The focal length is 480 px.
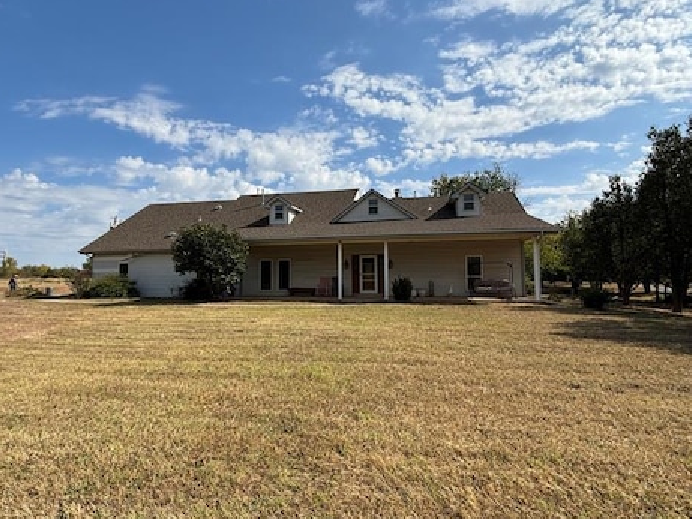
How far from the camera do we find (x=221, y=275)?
19.8 m

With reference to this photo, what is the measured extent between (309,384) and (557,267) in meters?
35.4

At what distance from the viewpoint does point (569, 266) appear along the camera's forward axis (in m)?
32.9

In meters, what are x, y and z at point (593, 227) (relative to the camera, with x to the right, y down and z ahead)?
(12.84, -1.66, 25.46)

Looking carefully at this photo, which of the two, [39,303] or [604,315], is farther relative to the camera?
[39,303]

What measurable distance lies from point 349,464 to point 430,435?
0.96 m

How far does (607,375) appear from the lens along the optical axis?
6733mm

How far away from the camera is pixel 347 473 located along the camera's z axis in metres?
3.60

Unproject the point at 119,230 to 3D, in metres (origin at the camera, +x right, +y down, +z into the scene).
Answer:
(-12.41, -1.58, 26.00)

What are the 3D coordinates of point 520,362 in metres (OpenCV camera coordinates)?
(2.68, 1.59, 7.55)

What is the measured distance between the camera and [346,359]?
771 centimetres

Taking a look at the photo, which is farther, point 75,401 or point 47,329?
point 47,329

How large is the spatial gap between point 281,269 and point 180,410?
61.7 feet

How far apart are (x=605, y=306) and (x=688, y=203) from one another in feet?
15.1

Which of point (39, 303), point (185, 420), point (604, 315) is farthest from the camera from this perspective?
point (39, 303)

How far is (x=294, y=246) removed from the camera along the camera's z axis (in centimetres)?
2345

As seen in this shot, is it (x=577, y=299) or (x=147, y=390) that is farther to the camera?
(x=577, y=299)

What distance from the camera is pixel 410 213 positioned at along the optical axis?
876 inches

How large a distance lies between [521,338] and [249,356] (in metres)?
5.50

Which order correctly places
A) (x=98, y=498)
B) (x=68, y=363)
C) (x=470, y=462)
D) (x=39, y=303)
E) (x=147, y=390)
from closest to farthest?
(x=98, y=498), (x=470, y=462), (x=147, y=390), (x=68, y=363), (x=39, y=303)

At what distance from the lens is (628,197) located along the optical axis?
22475 mm

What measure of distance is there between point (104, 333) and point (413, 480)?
362 inches

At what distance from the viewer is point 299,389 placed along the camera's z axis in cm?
587
